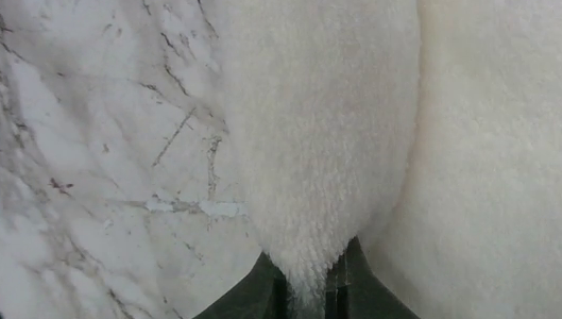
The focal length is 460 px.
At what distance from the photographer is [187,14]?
199mm

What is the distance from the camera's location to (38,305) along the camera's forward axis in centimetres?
23.9

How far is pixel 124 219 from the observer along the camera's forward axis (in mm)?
213

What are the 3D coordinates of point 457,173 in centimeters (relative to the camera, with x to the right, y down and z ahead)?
(5.4, 0.4, 13.6)

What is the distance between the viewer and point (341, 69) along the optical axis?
0.420 ft

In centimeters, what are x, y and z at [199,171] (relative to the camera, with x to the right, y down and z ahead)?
(-3.3, 0.5, 19.5)

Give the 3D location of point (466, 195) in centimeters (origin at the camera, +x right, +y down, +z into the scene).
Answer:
(5.7, 1.1, 13.5)

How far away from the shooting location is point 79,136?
22.7 centimetres

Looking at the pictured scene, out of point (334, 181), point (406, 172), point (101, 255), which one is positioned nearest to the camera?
point (334, 181)

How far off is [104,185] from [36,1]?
3.84 inches

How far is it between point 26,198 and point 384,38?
19.9 centimetres

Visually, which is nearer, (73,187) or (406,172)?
(406,172)

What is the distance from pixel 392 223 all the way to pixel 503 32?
0.066 meters

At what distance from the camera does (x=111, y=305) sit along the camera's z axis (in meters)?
0.217

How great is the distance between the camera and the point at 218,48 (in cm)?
19.1

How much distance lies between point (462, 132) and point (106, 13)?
0.546 feet

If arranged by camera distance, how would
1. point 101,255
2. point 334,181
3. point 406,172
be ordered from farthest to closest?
point 101,255 → point 406,172 → point 334,181

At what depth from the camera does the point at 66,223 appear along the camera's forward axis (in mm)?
231

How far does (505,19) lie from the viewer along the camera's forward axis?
0.420ft

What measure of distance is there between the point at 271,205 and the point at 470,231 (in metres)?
0.063

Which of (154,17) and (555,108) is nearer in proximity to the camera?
(555,108)

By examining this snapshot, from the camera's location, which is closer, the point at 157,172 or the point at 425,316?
the point at 425,316

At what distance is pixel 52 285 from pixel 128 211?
0.062 m
